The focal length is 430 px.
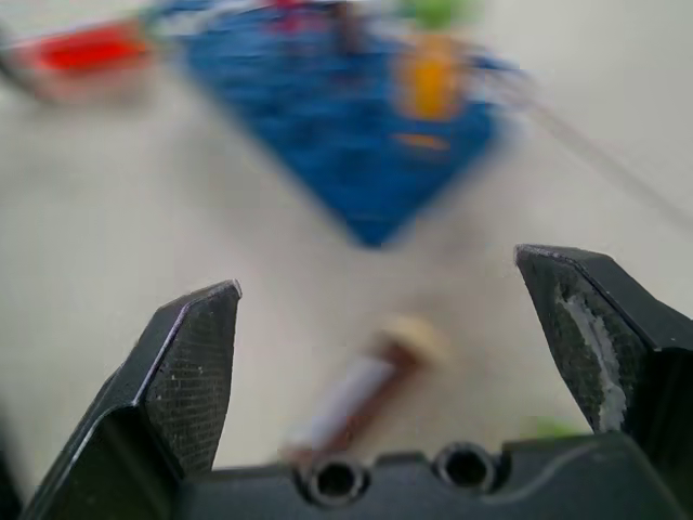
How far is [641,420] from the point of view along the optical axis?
0.206 ft

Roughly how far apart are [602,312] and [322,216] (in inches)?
7.97

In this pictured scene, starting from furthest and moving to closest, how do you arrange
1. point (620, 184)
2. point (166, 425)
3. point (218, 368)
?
point (620, 184) → point (218, 368) → point (166, 425)

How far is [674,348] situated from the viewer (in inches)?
2.27

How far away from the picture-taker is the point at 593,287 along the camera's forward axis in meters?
0.071

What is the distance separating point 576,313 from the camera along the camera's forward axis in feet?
0.255

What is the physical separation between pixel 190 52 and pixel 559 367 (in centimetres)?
31.9

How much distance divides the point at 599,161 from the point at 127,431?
297mm

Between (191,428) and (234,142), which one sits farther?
(234,142)

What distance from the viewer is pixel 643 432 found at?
0.205 ft

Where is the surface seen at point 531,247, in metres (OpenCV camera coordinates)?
(0.043, -0.003, 0.095)

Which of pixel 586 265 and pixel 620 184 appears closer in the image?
pixel 586 265

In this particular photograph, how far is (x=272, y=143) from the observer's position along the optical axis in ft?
0.893

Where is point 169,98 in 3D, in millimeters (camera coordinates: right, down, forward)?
(-126, -119, 313)

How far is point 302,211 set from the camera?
10.40 inches

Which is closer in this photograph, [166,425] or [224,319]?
[166,425]

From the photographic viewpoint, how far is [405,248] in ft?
0.799

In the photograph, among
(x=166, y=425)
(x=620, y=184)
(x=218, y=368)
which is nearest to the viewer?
(x=166, y=425)

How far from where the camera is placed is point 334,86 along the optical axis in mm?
272

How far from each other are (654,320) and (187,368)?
7.5 cm

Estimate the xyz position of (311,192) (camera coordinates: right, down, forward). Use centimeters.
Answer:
(-1.8, -4.1, 26.0)

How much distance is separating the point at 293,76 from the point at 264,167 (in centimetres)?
6.3
